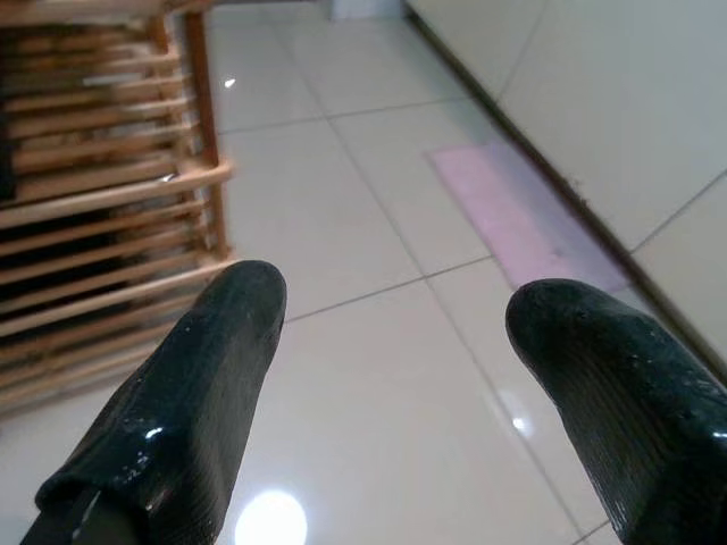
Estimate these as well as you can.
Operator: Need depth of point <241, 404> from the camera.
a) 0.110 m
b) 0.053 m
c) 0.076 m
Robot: c)
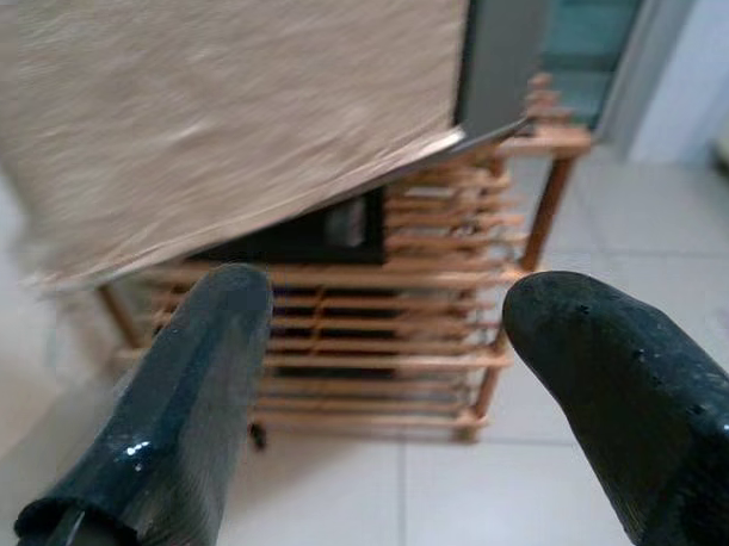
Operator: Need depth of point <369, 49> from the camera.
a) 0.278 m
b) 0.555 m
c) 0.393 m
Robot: c)
